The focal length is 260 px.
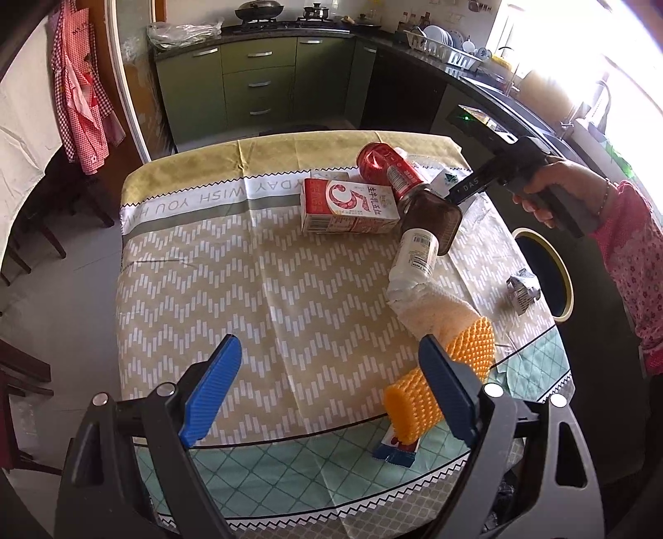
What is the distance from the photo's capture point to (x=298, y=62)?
122.6cm

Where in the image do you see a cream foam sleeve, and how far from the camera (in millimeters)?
(435,311), 241 millimeters

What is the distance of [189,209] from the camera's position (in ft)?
1.036

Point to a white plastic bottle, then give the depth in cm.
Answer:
(414, 257), 25.8 cm

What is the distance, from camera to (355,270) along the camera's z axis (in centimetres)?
29.6

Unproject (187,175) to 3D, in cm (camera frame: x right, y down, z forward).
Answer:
(-22.6, -15.3, 34.1)

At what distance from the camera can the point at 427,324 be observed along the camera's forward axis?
0.248 m

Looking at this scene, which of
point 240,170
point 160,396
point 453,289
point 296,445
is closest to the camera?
point 160,396

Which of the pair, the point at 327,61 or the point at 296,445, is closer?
the point at 296,445

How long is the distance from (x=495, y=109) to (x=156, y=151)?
5.280 ft

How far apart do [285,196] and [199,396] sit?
0.309 m

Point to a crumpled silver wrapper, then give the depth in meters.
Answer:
[523,290], 0.276 meters

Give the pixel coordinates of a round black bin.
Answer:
(547, 265)

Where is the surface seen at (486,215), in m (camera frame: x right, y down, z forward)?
(0.280, -0.099, 0.384)

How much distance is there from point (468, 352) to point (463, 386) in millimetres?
151

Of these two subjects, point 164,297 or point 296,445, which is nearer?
point 296,445

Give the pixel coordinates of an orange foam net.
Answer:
(474, 347)

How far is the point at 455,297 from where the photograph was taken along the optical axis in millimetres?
235

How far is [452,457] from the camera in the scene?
0.195 metres

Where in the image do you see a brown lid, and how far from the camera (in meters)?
(433, 216), 0.294 meters

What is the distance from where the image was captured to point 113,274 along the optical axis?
0.965 metres

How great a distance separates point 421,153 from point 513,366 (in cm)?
40.0

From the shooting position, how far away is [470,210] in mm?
382
